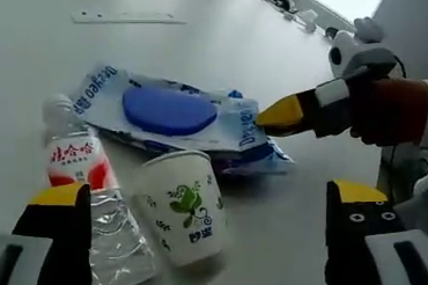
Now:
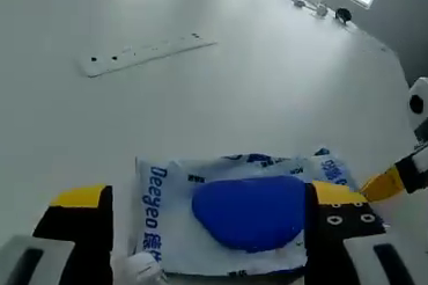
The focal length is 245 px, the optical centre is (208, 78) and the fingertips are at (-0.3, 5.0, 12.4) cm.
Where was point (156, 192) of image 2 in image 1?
[103, 79]
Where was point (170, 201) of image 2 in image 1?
[110, 88]
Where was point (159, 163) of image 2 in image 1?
[113, 66]
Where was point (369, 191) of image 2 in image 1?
[267, 115]
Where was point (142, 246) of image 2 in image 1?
[76, 102]
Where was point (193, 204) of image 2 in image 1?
[125, 94]
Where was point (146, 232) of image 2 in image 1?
[82, 96]
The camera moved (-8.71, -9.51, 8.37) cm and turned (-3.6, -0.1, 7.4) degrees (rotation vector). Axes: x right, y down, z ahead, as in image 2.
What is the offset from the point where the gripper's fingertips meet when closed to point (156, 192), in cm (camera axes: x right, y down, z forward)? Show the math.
In image 1: (103, 79)
Lens distortion: too large to triangulate
Estimated depth: about 19.0 cm
Right of the camera: about -4.4 cm
Down from the camera: about 9.7 cm
Offset = (right, down, depth) - fingertips = (-4.4, 9.7, 19.0) - (-0.3, 5.0, 12.4) = (-4.1, 4.7, 6.6) cm
Would closing now pinch that exact spot? no
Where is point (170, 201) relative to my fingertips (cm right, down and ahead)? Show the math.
In image 1: (110, 88)
Lens distortion: too large to triangulate
Estimated depth: about 19.1 cm
Right of the camera: about -3.3 cm
Down from the camera: about 10.6 cm
Offset = (right, down, depth) - fingertips = (-3.3, 10.6, 19.1) - (-0.3, 5.0, 12.4) = (-3.0, 5.6, 6.7) cm
Would closing now pinch that exact spot? no
